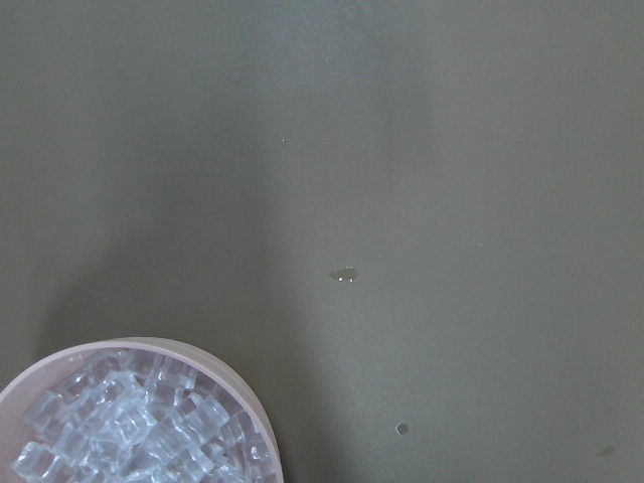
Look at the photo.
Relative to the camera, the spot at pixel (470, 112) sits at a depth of 36 centimeters.
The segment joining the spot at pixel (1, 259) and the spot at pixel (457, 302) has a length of 37 centimeters.
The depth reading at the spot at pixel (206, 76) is 36 centimeters.
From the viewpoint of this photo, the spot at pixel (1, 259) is 38 centimeters away.
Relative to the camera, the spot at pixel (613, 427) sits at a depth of 38 centimeters.
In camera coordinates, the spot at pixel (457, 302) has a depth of 37 centimeters.
